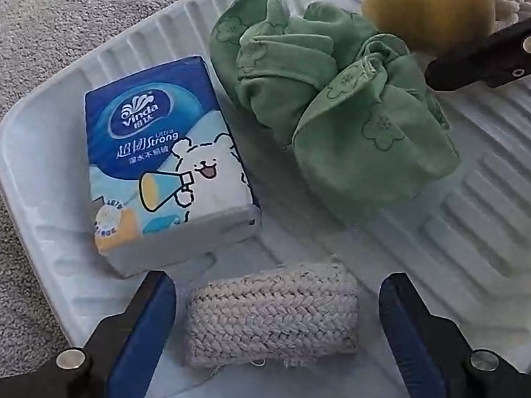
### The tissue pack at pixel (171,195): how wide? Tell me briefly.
0.051 m or so.

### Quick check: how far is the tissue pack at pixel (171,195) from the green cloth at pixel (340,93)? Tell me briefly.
My estimate is 0.060 m.

